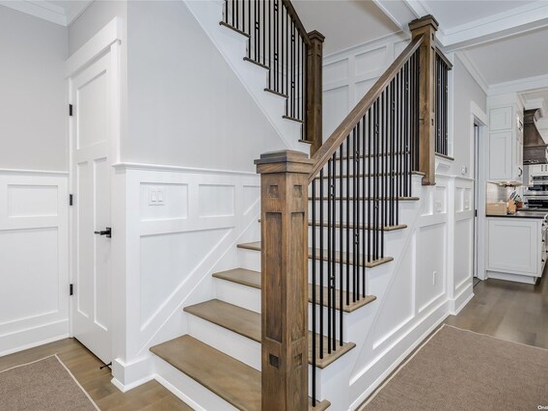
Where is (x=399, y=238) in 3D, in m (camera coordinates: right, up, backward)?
(0.88, -0.23, -2.39)

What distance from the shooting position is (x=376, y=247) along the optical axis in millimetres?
2139

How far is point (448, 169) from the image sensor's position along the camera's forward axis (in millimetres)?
3402

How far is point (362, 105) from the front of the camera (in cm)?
197

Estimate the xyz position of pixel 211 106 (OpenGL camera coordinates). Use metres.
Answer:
(-0.46, 0.73, -2.46)

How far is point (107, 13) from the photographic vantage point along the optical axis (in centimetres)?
217

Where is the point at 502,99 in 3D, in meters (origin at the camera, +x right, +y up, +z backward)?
(3.18, 1.48, -4.79)

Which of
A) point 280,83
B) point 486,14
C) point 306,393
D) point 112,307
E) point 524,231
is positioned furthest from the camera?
point 524,231

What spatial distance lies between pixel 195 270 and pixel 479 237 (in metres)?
4.34

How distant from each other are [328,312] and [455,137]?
9.26ft

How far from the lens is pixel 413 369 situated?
2345 millimetres

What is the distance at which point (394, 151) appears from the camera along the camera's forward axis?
8.29 ft

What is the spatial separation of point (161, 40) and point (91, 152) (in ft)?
3.14

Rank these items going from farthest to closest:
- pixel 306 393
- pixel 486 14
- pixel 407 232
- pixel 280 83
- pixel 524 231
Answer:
pixel 524 231 → pixel 280 83 → pixel 486 14 → pixel 407 232 → pixel 306 393

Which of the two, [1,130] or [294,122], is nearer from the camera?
[1,130]

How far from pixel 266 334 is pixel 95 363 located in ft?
5.26

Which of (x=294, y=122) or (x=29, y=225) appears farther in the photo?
(x=294, y=122)

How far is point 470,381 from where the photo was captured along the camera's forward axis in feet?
7.24

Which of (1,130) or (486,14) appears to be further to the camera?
(486,14)

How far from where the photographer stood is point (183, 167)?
2.27 metres

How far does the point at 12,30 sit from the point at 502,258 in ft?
19.8

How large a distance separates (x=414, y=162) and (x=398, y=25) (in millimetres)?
1233

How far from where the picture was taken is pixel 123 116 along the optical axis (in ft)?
6.64
